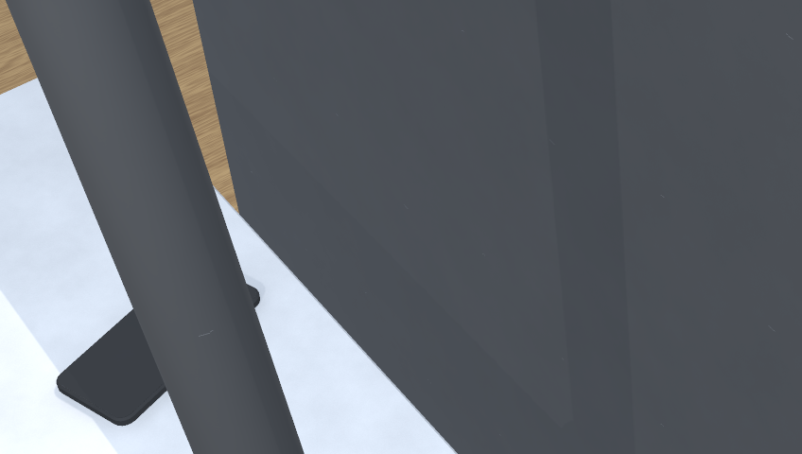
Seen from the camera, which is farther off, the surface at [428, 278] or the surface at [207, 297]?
The surface at [428, 278]
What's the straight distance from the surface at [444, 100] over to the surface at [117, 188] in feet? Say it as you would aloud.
Two feet
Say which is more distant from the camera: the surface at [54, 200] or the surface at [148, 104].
The surface at [54, 200]
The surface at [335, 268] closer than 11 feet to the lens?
Yes
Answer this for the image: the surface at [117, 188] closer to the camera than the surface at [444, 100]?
Yes
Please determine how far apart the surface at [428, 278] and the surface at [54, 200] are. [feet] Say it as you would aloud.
One foot
